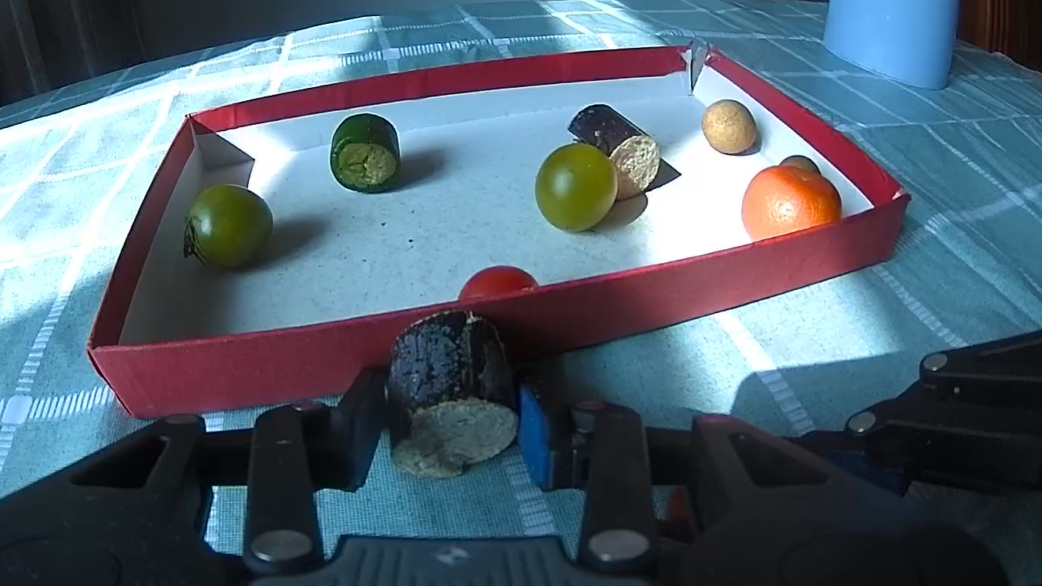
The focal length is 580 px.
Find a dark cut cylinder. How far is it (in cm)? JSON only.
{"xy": [452, 380], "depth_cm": 13.4}
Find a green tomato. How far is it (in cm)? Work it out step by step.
Location: (576, 182)
Edges: (545, 217), (606, 156)
Span in pixels = sqrt((606 - 545)^2 + (217 - 156)^2) = 86 px
Physical span ≈ 3.5 cm
Distance = focal length * physical span / span in pixels = 580 * 3.5 / 86 = 23.6 cm
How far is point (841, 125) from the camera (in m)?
0.31
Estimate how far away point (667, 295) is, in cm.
17.4
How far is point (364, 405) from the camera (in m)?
0.12
